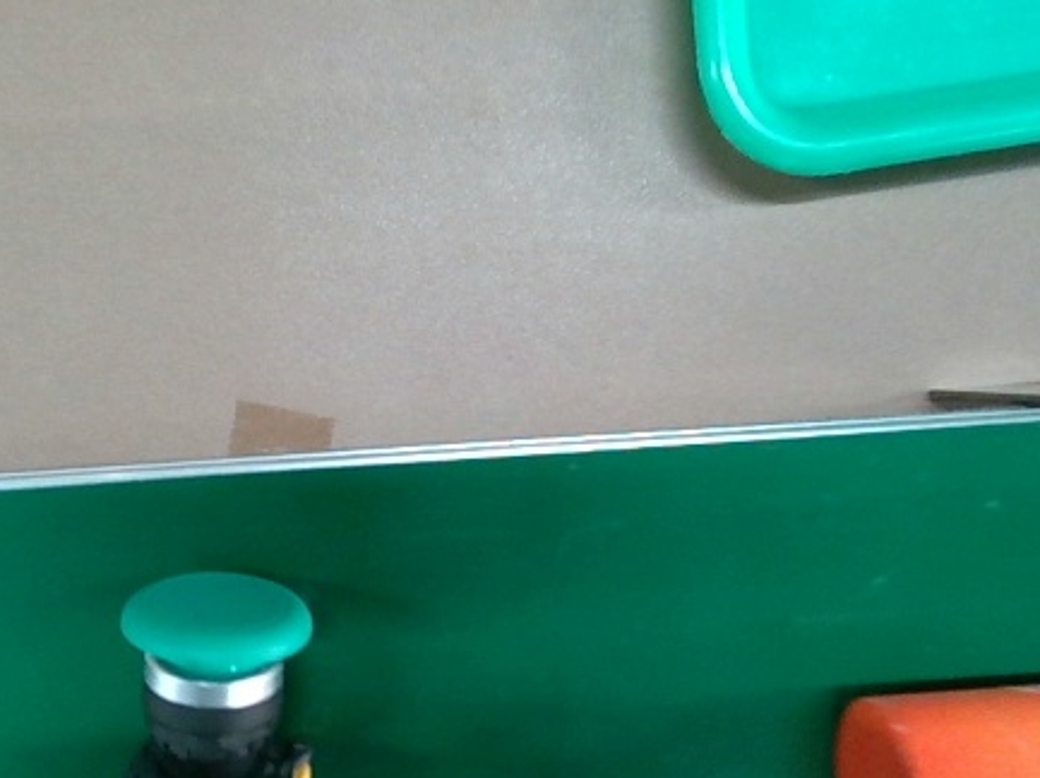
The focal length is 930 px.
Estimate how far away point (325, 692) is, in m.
0.210
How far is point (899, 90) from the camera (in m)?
0.251
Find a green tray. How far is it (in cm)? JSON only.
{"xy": [865, 42], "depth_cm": 25.0}
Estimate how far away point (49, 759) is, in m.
0.215
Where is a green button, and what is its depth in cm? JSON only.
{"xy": [219, 625], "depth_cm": 19.2}
